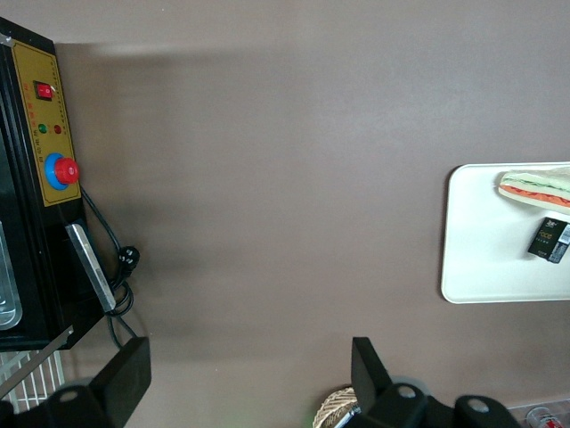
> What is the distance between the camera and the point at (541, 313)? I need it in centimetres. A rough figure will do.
66 cm
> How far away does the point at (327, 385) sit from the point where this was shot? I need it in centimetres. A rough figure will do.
68 cm
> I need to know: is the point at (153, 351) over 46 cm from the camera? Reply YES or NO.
YES
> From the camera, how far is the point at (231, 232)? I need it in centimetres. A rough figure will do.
61 cm
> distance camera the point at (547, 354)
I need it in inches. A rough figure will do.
27 in
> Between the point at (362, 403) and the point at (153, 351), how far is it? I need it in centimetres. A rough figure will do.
64 cm
